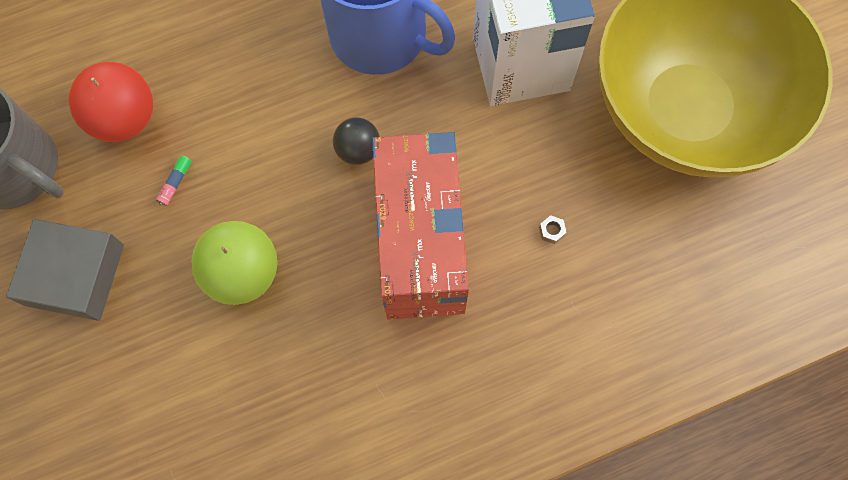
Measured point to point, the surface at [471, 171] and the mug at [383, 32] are 13.7 centimeters apart.
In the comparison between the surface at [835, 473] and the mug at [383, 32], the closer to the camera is the mug at [383, 32].
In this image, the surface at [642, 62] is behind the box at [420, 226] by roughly 11.8 centimeters.
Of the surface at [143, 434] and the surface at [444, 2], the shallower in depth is the surface at [143, 434].
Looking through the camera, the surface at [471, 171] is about 72.2 centimeters away.
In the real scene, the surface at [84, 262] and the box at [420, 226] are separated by 27.0 centimeters, point to point.
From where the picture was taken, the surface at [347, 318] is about 68.6 centimeters away.
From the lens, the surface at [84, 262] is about 66.8 centimeters away.
